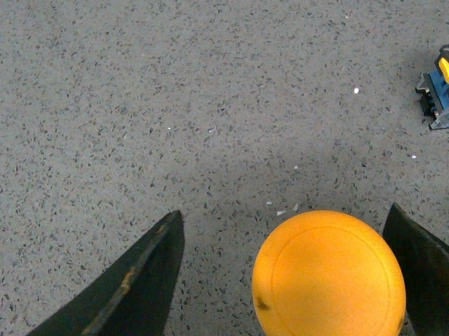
> Please estimate the fingertips' distance from the yellow cap at 329,276. (Unit: cm) Return JSON.
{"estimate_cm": 3.1}
